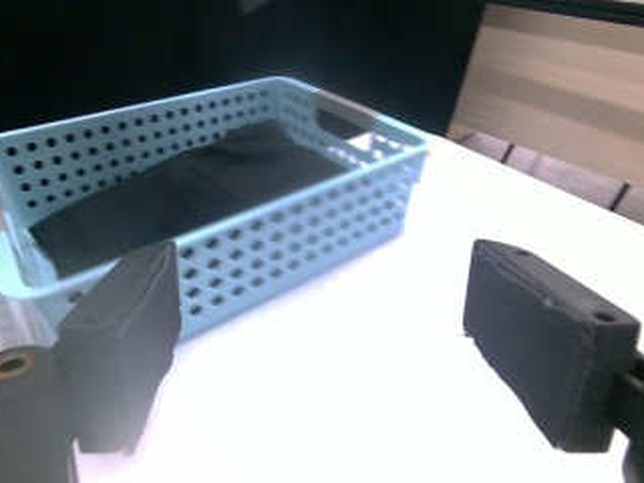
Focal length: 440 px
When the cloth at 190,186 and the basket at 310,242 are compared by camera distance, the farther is the cloth.
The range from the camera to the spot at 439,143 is 56 cm.
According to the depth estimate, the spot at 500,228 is 39 cm from the camera.
